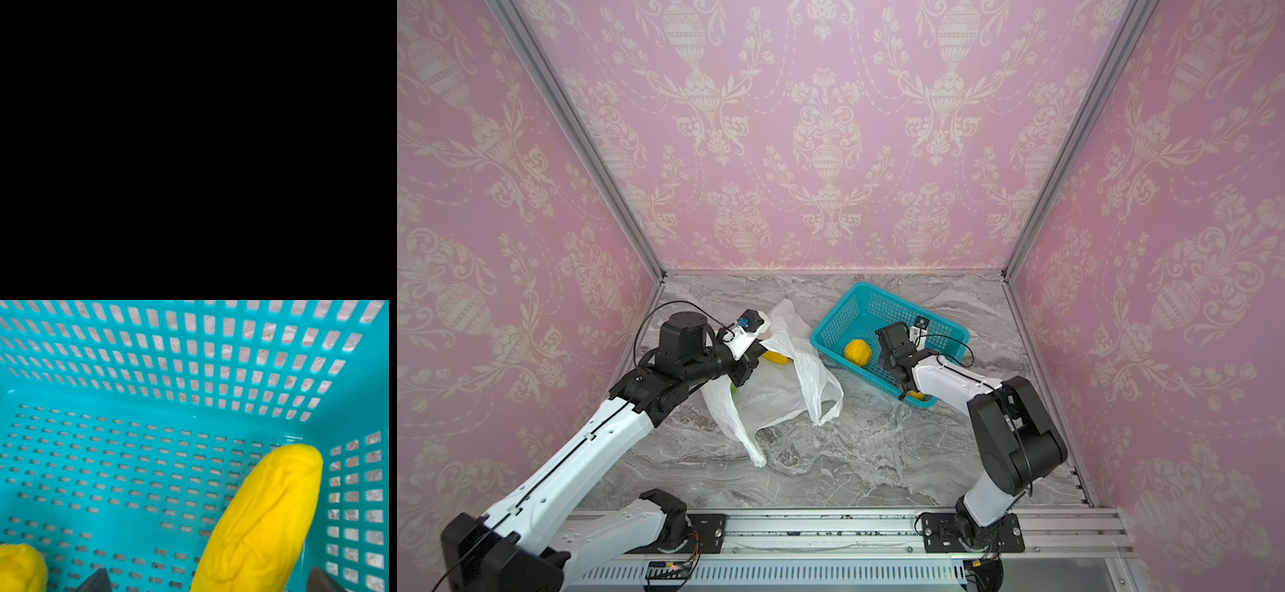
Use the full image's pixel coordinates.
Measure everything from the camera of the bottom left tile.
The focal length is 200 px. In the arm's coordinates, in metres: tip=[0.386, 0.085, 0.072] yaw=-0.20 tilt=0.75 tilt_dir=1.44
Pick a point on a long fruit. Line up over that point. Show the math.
Long fruit: pixel (257, 532)
Going straight down, the gripper lands at: (206, 573)
Offset right in the image ≈ 0.028 m
Offset up in the image ≈ 0.019 m
Image right, in the arm's axes = (cos(yaw), sin(yaw)) = (cos(-0.20), sin(-0.20)) = (0.980, -0.199)
Image up, in the arm's axes = (-sin(yaw), cos(yaw)) = (0.199, 0.980)
Move = offset right × image right + offset up × image up = 0.028 × (0.980, -0.199) + 0.019 × (0.199, 0.980) = (0.031, 0.013) m
Target = tip + move = (0.386, 0.085) + (0.031, 0.013) = (0.417, 0.098) m
Distance to move = √(0.031² + 0.013²) = 0.034 m
Lined up already (within 0.02 m)? 0.034 ≥ 0.02, so no
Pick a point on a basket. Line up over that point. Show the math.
Basket: pixel (383, 368)
Going straight down, the gripper lands at: (206, 573)
Offset right in the image ≈ 0.095 m
Offset up in the image ≈ 0.096 m
Image right, in the arm's axes = (cos(yaw), sin(yaw)) = (cos(-0.20), sin(-0.20)) = (0.980, -0.199)
Image up, in the arm's axes = (-sin(yaw), cos(yaw)) = (0.199, 0.980)
Move = offset right × image right + offset up × image up = 0.095 × (0.980, -0.199) + 0.096 × (0.199, 0.980) = (0.112, 0.075) m
Target = tip + move = (0.386, 0.085) + (0.112, 0.075) = (0.498, 0.160) m
Distance to move = √(0.112² + 0.075²) = 0.135 m
Lined up already (within 0.02 m)? 0.135 ≥ 0.02, so no
